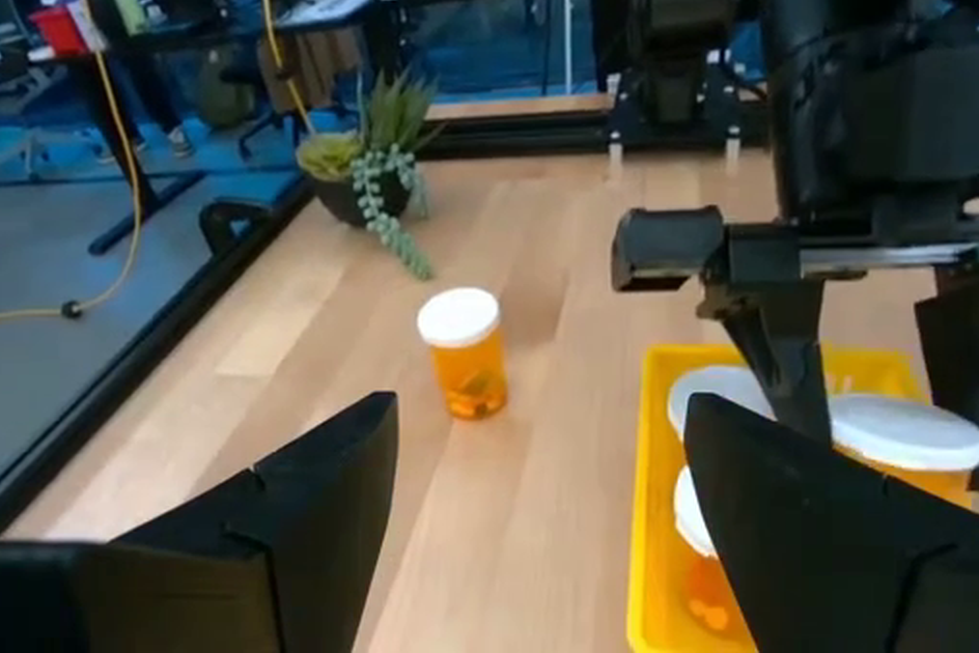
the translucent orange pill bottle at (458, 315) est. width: 4.0 centimetres
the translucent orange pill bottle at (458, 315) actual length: 7.7 centimetres
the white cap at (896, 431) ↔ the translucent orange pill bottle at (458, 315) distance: 20.8 centimetres
